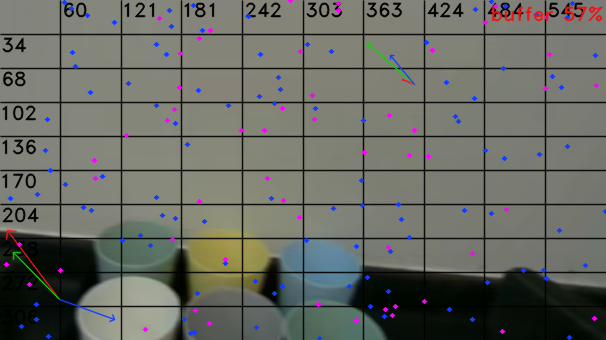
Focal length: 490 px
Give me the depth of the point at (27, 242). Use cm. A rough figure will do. about 47 cm
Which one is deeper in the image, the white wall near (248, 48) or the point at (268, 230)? the point at (268, 230)
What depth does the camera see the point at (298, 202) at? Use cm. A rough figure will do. about 50 cm
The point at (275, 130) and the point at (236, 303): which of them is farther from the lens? the point at (275, 130)
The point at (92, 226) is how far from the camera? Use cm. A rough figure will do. about 48 cm
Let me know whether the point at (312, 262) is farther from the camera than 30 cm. yes
